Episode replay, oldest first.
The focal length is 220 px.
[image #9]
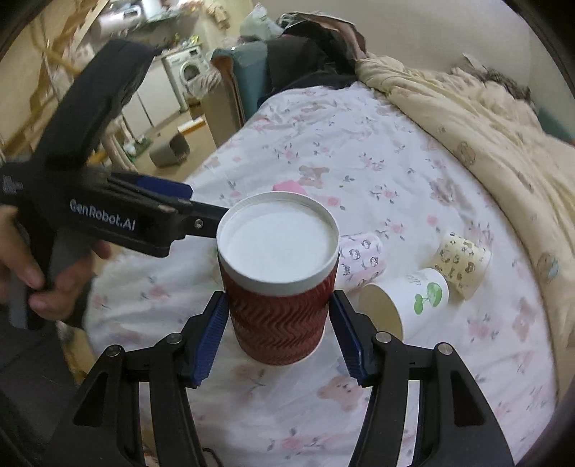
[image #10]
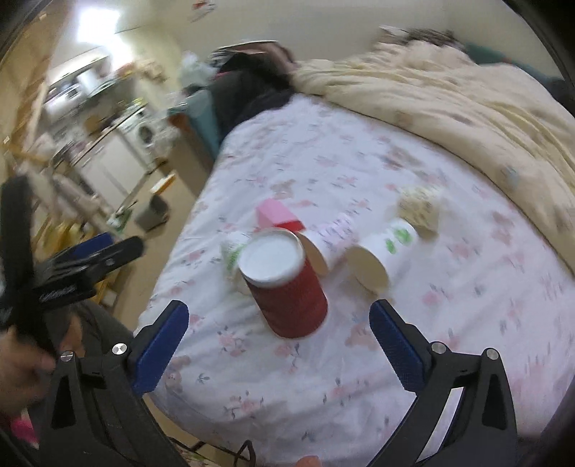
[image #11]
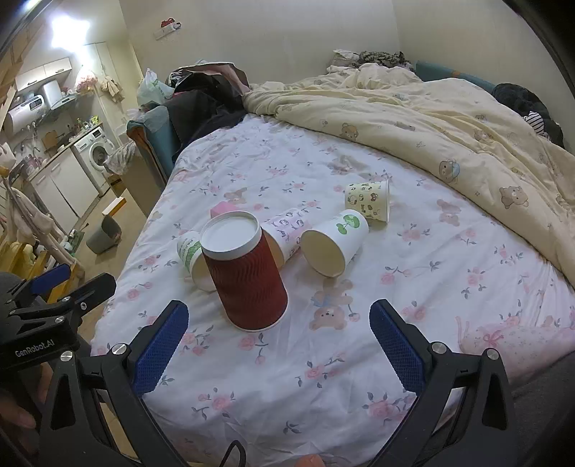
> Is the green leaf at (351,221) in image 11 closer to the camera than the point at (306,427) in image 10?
Nope.
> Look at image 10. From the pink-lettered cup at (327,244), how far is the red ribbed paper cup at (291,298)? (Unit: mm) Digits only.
96
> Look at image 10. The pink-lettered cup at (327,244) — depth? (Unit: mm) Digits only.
265
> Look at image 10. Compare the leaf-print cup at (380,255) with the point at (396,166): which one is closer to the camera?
leaf-print cup at (380,255)
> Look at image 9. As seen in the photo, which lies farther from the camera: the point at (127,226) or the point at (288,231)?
point at (288,231)
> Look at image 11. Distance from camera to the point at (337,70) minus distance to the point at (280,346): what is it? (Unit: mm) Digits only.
796
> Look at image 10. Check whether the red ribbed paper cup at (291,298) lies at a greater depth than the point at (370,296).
Nope.
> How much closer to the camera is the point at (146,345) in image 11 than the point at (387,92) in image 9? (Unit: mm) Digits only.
490
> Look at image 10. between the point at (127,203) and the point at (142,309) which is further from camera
point at (127,203)
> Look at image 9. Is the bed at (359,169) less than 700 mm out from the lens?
Yep.
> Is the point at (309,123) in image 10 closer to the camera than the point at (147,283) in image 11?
Nope.
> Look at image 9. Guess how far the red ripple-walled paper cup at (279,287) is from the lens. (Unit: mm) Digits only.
88
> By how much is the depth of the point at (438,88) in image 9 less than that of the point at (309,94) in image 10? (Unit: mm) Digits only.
354
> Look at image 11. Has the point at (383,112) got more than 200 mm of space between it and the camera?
Yep.
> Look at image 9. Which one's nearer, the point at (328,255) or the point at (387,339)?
point at (387,339)
